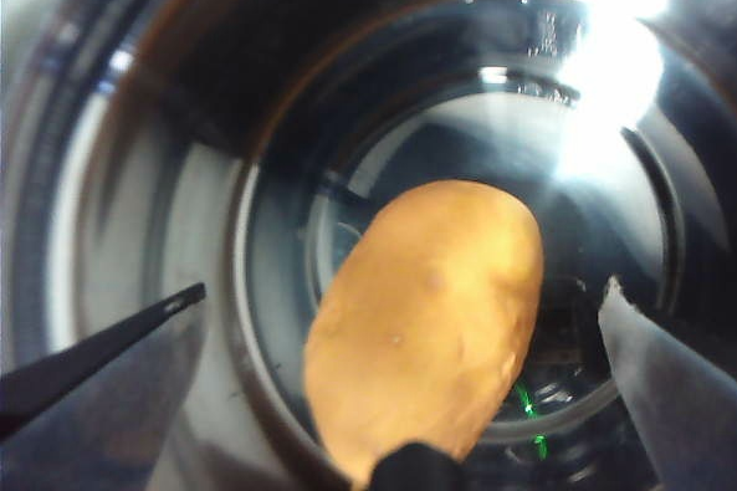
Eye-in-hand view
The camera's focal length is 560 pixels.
### I'm trying to aim at the potato — tell me the sideways and up/down shift.
0.005 m right, then 0.006 m down

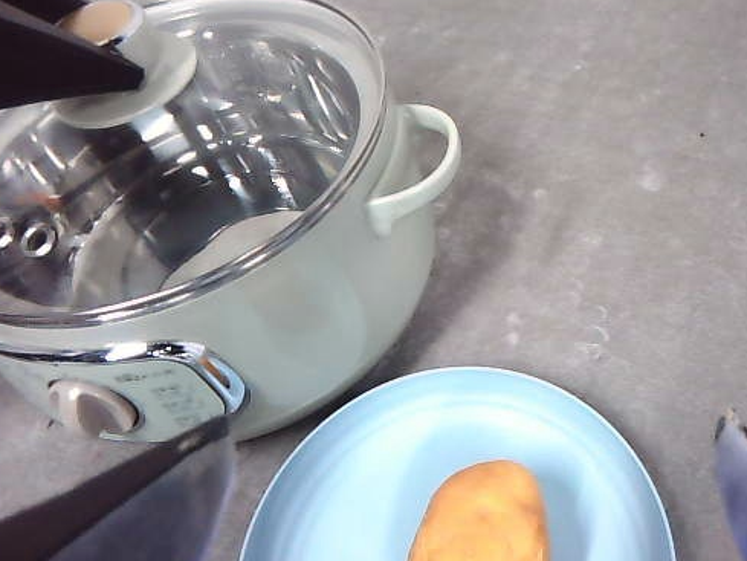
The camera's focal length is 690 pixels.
### I'm trying to aim at the potato near <477, 549> — tell me the sideways and up/down shift.
A) 0.001 m right, then 0.122 m down
B) 0.001 m right, then 0.122 m up
A

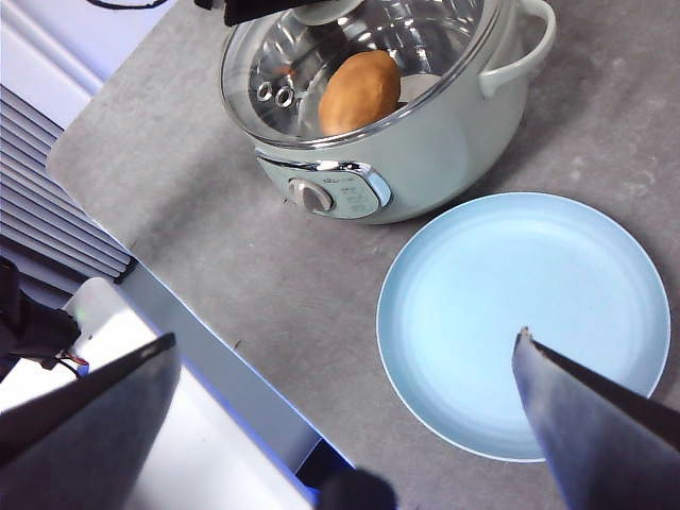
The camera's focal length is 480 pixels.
### I'm trying to aim at the potato near <359, 90> — tell me the sideways and up/down shift.
A) 0.010 m right, then 0.055 m up
B) 0.010 m right, then 0.055 m down
A

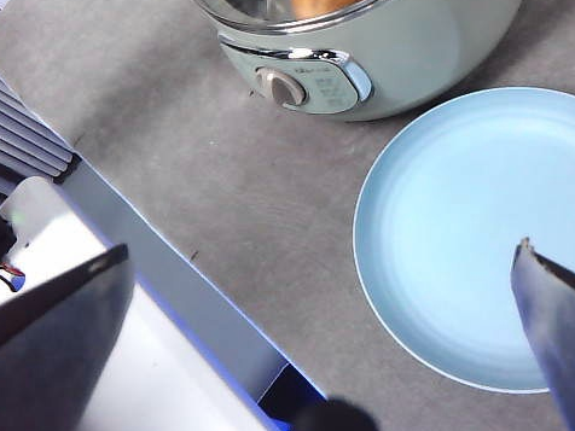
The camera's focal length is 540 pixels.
### I'm trying to aim at the steamer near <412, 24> — tell me the sideways and up/down shift.
A) 0.055 m right, then 0.025 m up
B) 0.055 m right, then 0.025 m down
C) 0.055 m left, then 0.025 m down
D) 0.055 m left, then 0.025 m up
A

